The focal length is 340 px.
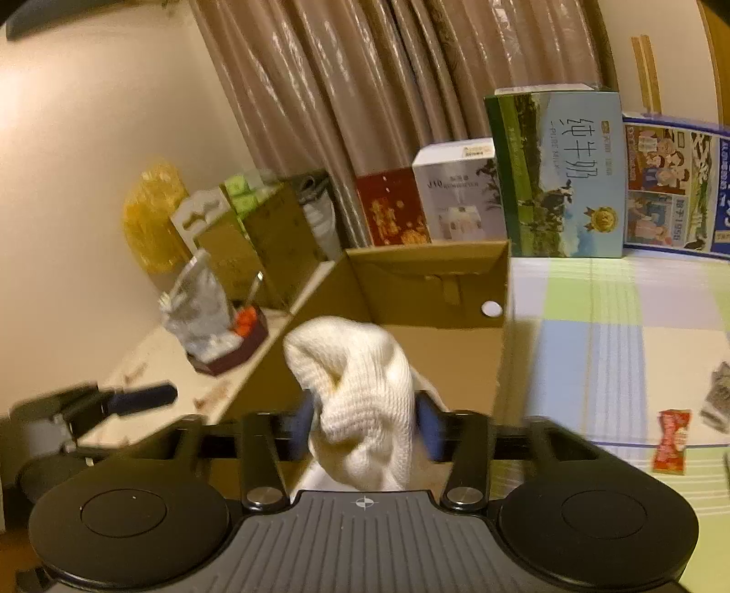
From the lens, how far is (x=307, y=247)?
1.444 meters

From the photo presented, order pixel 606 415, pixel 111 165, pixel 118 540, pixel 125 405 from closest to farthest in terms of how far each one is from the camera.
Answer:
pixel 118 540 → pixel 125 405 → pixel 606 415 → pixel 111 165

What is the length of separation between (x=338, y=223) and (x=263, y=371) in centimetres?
150.1

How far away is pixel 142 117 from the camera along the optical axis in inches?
48.33

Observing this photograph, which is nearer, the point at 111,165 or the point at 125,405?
the point at 125,405

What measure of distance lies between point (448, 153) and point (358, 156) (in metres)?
1.130

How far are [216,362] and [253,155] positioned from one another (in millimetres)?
1290

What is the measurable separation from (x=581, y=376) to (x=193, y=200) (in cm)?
152.4

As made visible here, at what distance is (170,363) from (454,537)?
1.376 m

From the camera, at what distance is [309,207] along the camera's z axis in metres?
1.454

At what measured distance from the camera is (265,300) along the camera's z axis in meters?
1.230

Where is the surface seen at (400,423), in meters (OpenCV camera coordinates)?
(0.013, 0.037, 0.114)

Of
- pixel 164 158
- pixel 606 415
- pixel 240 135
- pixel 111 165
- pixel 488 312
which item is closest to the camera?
pixel 606 415

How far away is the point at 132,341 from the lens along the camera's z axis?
1.373 m

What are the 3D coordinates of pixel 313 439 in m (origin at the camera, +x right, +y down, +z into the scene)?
(-0.020, 0.048, 0.127)

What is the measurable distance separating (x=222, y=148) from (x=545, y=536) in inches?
84.07

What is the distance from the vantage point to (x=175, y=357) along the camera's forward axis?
1.200 meters

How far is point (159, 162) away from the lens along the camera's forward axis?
4.257 ft

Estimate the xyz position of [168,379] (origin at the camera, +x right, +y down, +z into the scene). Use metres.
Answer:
(-0.723, 0.235, 1.104)

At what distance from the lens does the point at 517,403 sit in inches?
13.30

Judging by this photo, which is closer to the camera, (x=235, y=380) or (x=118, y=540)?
(x=118, y=540)

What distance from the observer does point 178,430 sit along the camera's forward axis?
78 mm

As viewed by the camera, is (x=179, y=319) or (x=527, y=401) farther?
(x=179, y=319)
